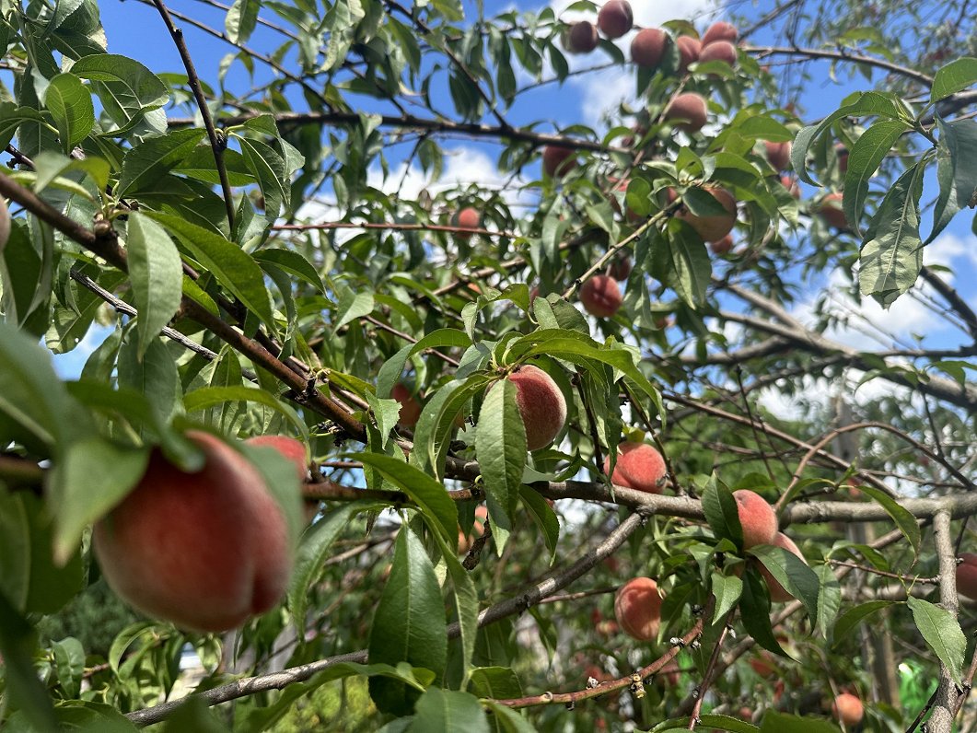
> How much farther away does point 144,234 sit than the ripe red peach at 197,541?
7.2 centimeters
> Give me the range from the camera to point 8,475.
27.1 centimeters
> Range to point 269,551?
29.7 centimeters
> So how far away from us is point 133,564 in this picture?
28.0 centimeters
